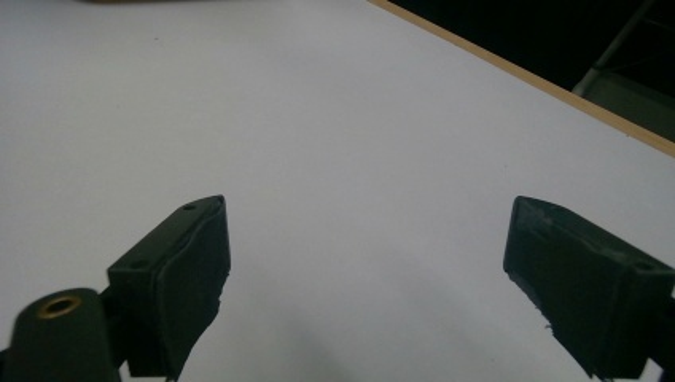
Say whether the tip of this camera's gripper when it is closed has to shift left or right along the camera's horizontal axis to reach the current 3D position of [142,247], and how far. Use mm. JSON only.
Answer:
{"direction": "left", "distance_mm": 48}

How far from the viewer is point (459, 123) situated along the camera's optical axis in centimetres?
28.4

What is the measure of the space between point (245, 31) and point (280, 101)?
0.400 feet

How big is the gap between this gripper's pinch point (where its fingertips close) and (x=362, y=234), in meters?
0.073

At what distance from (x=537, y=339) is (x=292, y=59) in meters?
0.272

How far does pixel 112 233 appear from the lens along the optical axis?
0.156 meters

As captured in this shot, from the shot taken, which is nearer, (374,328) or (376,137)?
(374,328)

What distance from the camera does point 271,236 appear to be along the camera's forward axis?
17.1cm

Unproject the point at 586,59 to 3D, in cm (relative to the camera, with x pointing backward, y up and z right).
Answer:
(-137.1, 52.4, 99.7)

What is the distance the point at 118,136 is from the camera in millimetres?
200

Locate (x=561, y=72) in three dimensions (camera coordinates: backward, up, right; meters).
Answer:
(-1.456, 0.502, 0.951)

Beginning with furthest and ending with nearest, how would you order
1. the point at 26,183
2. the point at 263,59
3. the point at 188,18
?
the point at 188,18, the point at 263,59, the point at 26,183

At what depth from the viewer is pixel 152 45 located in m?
0.279

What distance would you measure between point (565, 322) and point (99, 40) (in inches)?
13.37

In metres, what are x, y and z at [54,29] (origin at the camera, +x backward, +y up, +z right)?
(-0.269, 0.126, -0.220)

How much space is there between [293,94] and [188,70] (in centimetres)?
8.2

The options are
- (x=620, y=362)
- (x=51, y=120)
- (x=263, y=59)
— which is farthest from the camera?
(x=263, y=59)

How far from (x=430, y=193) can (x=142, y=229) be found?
16.0cm

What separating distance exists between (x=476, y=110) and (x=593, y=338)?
0.271 meters

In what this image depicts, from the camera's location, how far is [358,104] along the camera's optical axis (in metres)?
0.275

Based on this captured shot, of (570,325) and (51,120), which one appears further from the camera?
(51,120)

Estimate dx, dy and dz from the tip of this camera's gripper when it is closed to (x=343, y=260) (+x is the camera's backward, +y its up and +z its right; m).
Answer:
(-0.057, -0.027, -0.006)

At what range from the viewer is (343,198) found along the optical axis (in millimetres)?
199

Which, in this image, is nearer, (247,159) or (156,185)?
(156,185)

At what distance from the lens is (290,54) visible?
312mm

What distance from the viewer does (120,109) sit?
0.216m

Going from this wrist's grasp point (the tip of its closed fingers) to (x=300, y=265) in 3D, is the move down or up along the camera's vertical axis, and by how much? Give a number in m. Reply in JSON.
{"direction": "down", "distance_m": 0.028}
